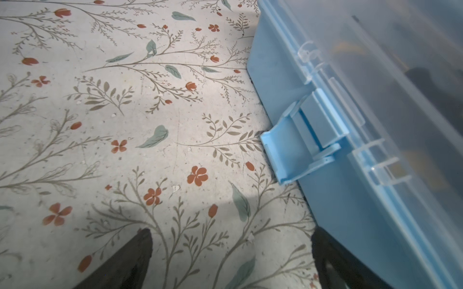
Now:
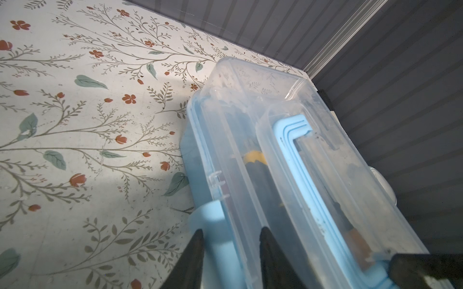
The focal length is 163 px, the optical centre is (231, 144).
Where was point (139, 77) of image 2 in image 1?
[217, 10]
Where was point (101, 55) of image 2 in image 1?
out of view
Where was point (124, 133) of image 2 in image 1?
[216, 54]
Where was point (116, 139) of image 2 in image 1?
[210, 59]
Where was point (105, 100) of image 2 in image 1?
[196, 29]
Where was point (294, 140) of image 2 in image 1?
out of view
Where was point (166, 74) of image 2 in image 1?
[239, 6]
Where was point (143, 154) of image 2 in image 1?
[234, 70]
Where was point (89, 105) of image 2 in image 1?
[185, 33]
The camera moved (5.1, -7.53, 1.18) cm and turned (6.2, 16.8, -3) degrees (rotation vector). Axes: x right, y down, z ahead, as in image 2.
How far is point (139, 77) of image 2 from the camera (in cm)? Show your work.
Same point in image 1: (217, 10)
Lens distortion: small, but non-square pixels can throw off triangulation
Depth by eye ~ 24.1 cm
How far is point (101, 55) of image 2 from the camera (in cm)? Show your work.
Same point in image 1: out of view, so can't triangulate
Depth by eye ~ 22.9 cm
